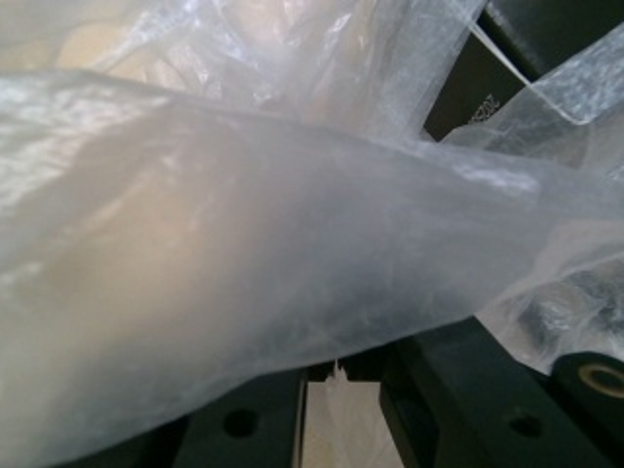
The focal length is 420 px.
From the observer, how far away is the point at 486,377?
5.8 centimetres

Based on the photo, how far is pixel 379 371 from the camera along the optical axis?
8.1 cm

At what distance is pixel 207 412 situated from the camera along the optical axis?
0.170 feet

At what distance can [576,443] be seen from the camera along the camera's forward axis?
0.047 metres

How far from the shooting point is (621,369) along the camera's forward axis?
6.1cm

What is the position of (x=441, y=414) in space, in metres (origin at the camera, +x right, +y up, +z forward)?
(0.017, -0.024, 0.057)

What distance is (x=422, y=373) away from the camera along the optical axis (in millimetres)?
63

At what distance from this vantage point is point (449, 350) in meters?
0.064

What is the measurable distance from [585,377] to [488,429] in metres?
0.021

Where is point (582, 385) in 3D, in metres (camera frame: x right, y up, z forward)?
(0.037, -0.021, 0.059)

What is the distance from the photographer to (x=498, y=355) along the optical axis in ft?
0.204

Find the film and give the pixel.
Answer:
[205, 264]
